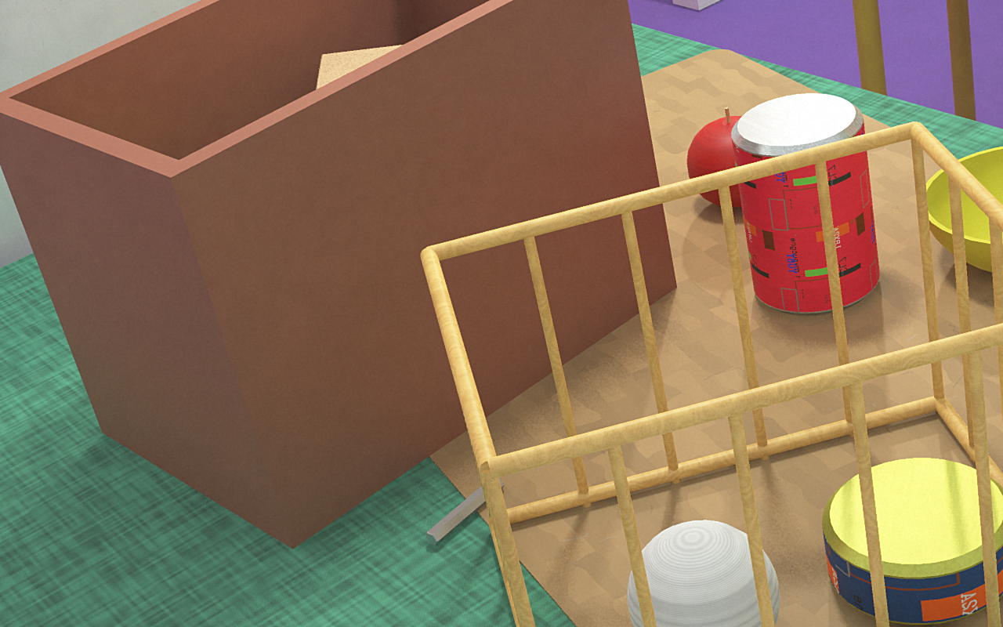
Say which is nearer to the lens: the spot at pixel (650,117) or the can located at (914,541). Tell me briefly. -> The can located at (914,541) is nearer the lens.
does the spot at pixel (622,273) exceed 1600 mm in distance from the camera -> no
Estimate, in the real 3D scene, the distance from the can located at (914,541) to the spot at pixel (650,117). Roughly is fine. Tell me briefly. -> Looks like 580 mm.
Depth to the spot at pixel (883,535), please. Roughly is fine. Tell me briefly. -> I'd estimate 773 mm.
